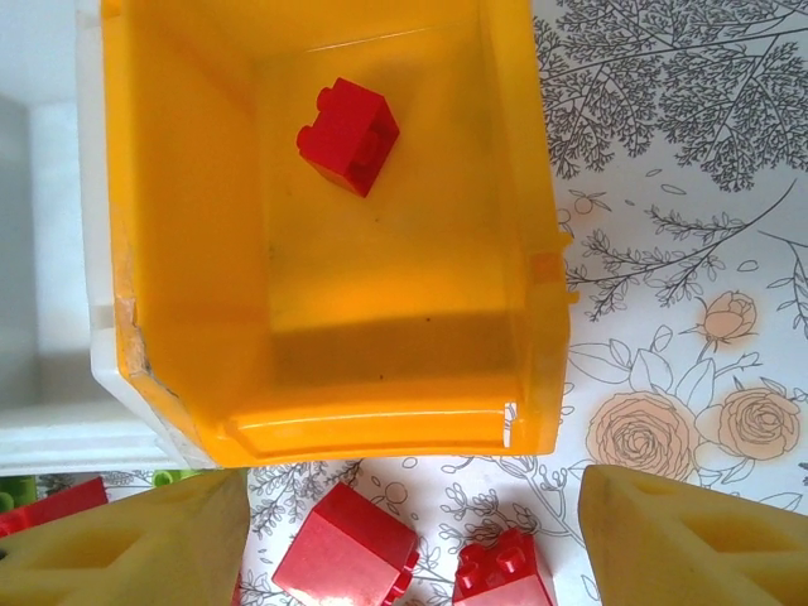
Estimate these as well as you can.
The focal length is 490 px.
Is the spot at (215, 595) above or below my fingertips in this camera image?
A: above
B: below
B
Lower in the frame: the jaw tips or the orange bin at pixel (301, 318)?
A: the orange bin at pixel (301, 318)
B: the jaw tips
B
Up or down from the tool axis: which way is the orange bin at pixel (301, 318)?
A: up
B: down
B
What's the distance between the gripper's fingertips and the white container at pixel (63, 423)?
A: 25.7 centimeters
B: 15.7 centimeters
B
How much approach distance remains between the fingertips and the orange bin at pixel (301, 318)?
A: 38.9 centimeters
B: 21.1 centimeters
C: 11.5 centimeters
C
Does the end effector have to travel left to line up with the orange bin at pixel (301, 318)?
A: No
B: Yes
B
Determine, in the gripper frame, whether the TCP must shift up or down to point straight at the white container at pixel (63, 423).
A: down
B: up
A
